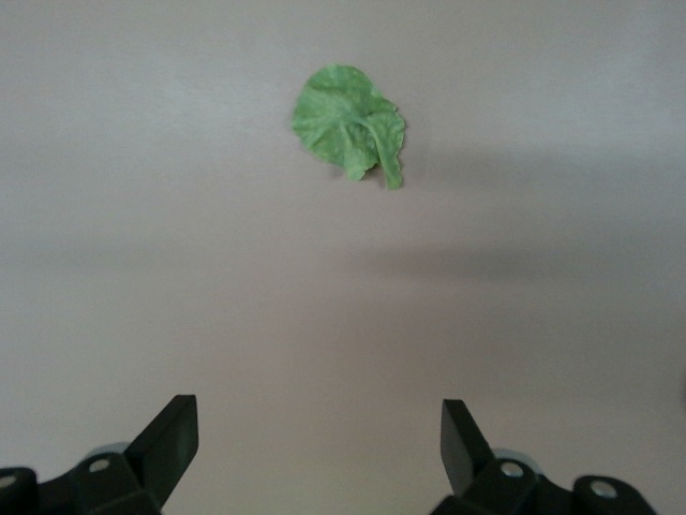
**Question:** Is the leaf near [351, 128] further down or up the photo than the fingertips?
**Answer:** Up.

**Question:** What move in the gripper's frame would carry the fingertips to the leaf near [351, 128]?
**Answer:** Right: 1.5 centimetres, up: 17.3 centimetres, forward: 26.8 centimetres.

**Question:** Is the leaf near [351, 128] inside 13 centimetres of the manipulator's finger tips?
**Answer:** No.

